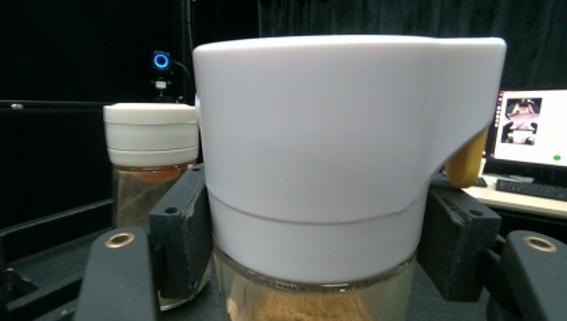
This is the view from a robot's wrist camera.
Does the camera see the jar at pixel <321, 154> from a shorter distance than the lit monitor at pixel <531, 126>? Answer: Yes.
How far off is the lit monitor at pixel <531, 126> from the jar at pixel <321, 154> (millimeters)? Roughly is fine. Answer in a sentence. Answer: The real-world distance between the jar at pixel <321, 154> and the lit monitor at pixel <531, 126> is approximately 1995 millimetres.
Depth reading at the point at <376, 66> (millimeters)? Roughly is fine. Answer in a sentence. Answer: Measured from the camera, the point at <376, 66> is 49 millimetres away.
